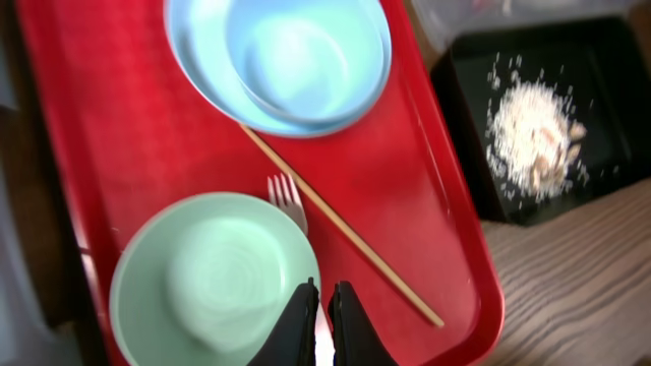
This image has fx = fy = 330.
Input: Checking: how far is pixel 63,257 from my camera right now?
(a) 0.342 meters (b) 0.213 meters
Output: b
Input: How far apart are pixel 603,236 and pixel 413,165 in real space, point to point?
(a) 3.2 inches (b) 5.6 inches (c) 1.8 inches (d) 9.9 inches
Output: d
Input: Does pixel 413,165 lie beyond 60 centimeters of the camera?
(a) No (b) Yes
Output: a
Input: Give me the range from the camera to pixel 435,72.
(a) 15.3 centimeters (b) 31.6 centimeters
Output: b
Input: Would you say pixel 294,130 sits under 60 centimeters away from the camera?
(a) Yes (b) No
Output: a
